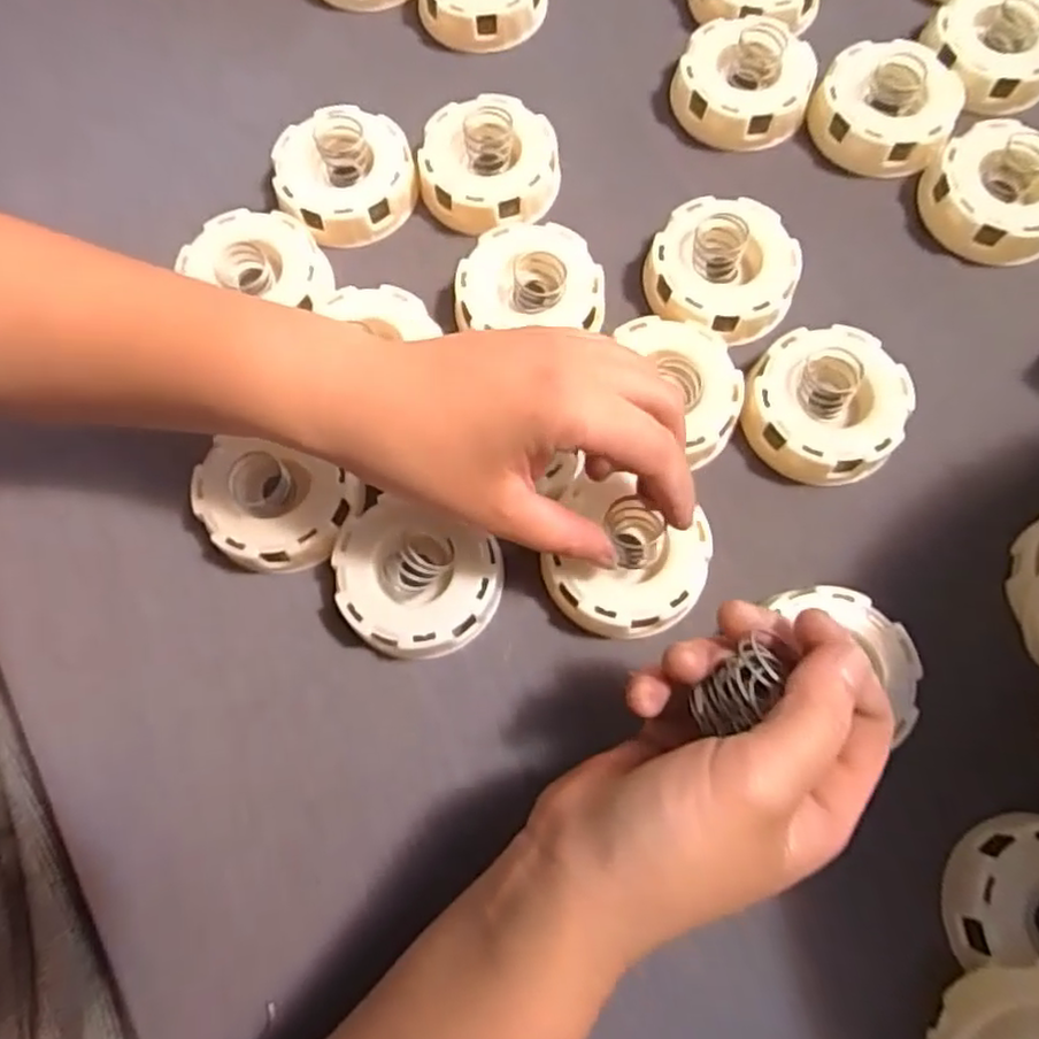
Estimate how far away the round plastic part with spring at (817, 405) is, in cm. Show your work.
Edges: (743, 405), (915, 405)
Actual size ≈ 7.4 cm
Size in the image = 915 − 743 = 172 px
Focal length ≈ 750 px
Depth = focal length × actual size / size in the image = 750 × 7.4 / 172 = 32.3 cm
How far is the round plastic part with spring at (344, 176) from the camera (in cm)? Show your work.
Edges: (272, 176), (416, 176)
Actual size ≈ 6.9 cm
Size in the image = 416 − 272 = 144 px
Depth = focal length × actual size / size in the image = 750 × 6.9 / 144 = 35.9 cm
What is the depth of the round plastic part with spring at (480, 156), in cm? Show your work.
Edges: (417, 164), (560, 164)
Actual size ≈ 6.9 cm
Size in the image = 560 − 417 = 143 px
Depth = focal length × actual size / size in the image = 750 × 6.9 / 143 = 36.2 cm
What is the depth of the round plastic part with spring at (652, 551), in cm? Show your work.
Edges: (539, 555), (712, 555)
Actual size ≈ 6.9 cm
Size in the image = 712 − 539 = 173 px
Depth = focal length × actual size / size in the image = 750 × 6.9 / 173 = 29.9 cm
